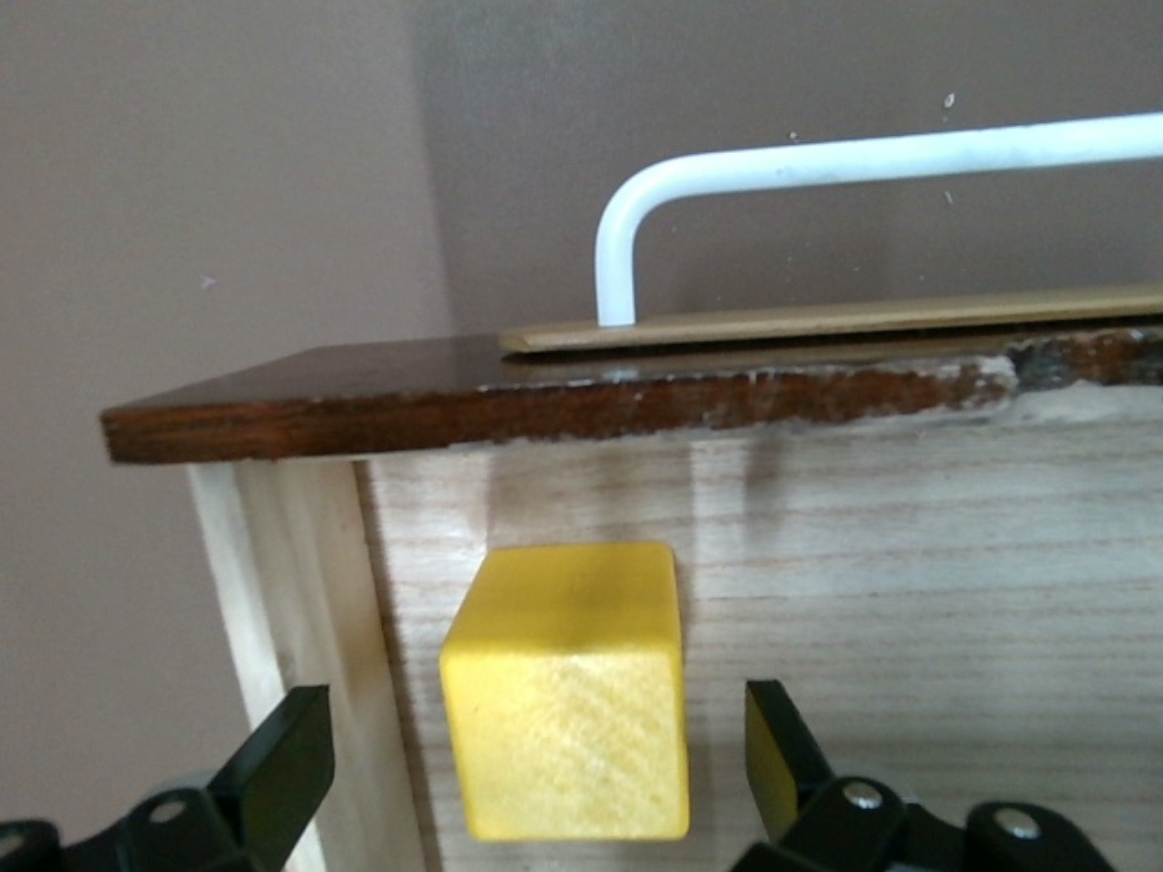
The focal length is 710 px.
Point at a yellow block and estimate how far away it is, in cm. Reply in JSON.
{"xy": [564, 645], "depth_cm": 14.4}
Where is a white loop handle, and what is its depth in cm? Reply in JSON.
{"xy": [1133, 137], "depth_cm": 13.9}
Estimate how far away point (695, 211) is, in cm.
26.5
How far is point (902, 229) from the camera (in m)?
0.262
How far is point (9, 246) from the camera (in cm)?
28.9
